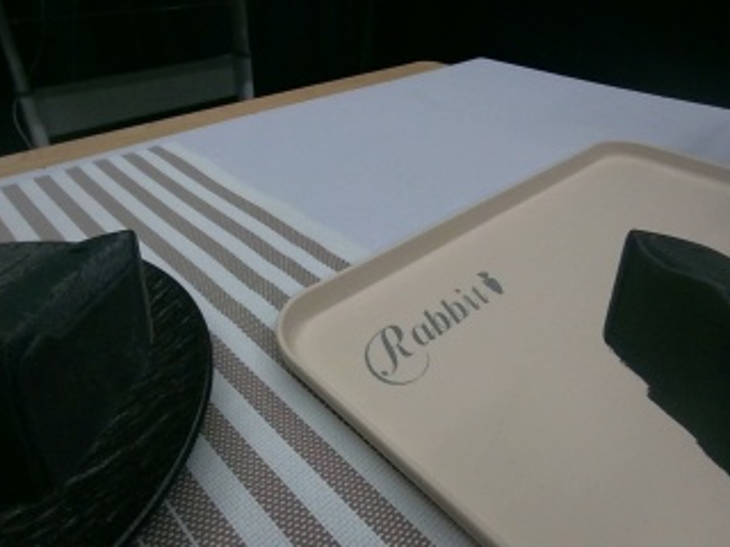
(1) Which object has the greater depth, pixel (685, 169) or pixel (245, 308)?
Solution: pixel (685, 169)
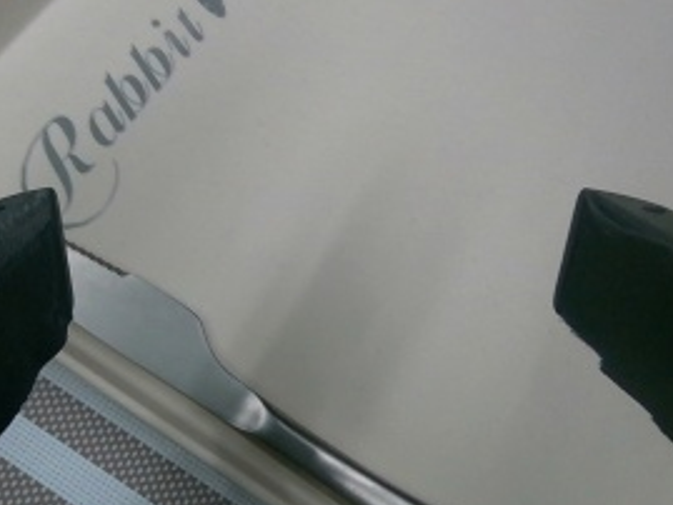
(2) Which object has the greater depth, pixel (409, 171) or the knife at (158, 323)?
Solution: pixel (409, 171)
